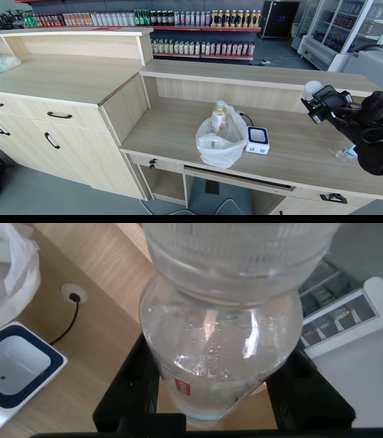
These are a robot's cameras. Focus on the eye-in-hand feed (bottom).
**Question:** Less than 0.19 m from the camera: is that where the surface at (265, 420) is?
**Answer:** No

